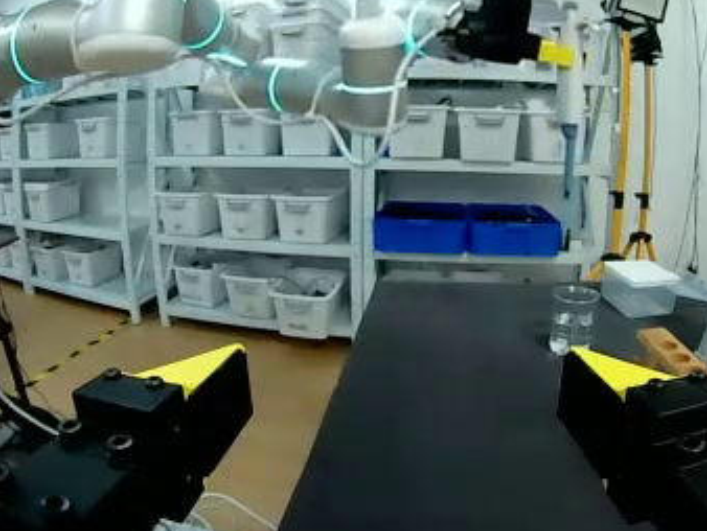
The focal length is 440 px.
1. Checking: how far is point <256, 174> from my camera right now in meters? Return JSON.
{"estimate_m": 2.60}
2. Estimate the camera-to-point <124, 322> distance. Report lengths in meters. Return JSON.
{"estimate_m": 2.43}
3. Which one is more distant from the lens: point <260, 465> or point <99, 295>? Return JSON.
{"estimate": "point <99, 295>"}
